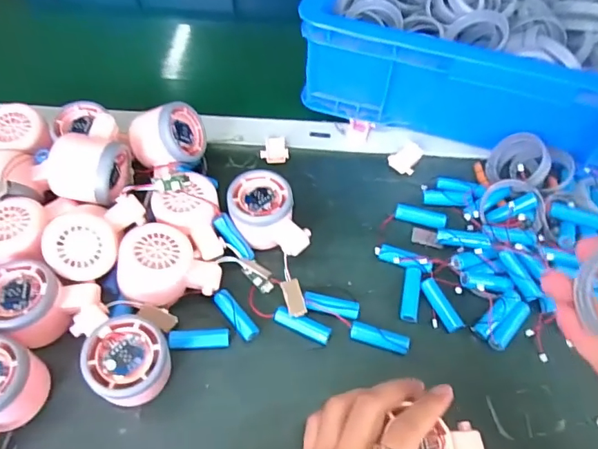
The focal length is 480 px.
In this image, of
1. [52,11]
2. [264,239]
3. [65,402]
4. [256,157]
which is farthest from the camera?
[52,11]

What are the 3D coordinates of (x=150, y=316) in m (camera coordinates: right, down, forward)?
(-0.122, 0.075, 0.389)

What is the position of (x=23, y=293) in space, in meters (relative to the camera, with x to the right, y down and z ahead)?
(-0.214, 0.053, 0.369)

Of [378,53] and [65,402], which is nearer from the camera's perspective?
[65,402]

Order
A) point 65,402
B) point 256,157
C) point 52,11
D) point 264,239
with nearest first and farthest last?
point 65,402 → point 264,239 → point 256,157 → point 52,11

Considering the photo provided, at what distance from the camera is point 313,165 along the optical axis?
508mm

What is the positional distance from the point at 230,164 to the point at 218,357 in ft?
0.701

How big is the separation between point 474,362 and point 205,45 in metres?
0.568

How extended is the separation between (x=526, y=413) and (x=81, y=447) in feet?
1.143

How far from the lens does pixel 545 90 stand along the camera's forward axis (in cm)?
43.0

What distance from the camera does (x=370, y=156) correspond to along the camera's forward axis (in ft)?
1.704

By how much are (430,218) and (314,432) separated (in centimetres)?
23.7

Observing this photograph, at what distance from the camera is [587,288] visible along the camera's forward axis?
10.81 inches

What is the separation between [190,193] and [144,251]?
0.070 meters

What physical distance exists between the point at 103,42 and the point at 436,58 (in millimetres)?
536

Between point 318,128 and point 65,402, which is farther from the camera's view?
point 318,128

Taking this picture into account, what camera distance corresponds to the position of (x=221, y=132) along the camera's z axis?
52.8 centimetres

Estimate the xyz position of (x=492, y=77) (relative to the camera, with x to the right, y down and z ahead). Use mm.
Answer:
(179, -136, 440)

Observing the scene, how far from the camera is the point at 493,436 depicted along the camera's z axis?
1.225 feet

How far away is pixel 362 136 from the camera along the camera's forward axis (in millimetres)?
531

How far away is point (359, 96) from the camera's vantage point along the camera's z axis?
0.517 meters

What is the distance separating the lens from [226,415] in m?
0.371
